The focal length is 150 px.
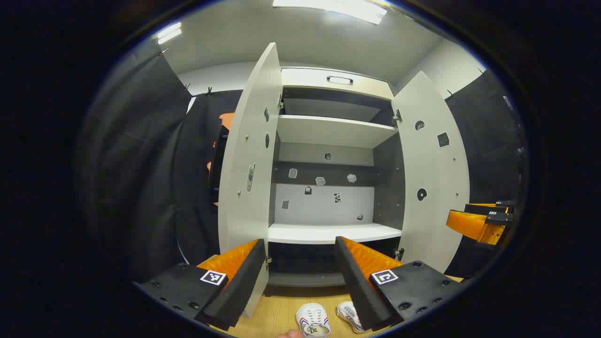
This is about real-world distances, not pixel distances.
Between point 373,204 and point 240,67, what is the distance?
6.052 feet

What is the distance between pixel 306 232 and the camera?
0.491 m

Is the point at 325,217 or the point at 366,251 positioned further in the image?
the point at 325,217

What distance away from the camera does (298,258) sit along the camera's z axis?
0.630m

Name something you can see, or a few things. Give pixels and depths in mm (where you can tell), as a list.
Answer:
- handle (340, 80): 509 mm
- light wooden floor (277, 314)
- white shoe cabinet (328, 131): 561 mm

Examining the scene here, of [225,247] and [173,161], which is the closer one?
[225,247]

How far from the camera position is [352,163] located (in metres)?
0.696

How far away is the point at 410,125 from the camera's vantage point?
1.277ft

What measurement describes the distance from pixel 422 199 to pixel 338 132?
415 mm

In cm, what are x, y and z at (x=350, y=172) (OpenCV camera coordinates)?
(24.7, 0.2, 69.1)

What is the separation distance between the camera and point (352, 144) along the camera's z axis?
673 millimetres

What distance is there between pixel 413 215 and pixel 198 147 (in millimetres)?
1254

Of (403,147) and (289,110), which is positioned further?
(289,110)

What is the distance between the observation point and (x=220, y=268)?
0.076 meters

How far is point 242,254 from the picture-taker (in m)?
0.108

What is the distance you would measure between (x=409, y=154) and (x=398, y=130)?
13.3cm

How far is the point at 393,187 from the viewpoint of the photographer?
511 mm

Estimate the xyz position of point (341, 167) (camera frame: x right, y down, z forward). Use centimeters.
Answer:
(20.0, -2.3, 69.3)
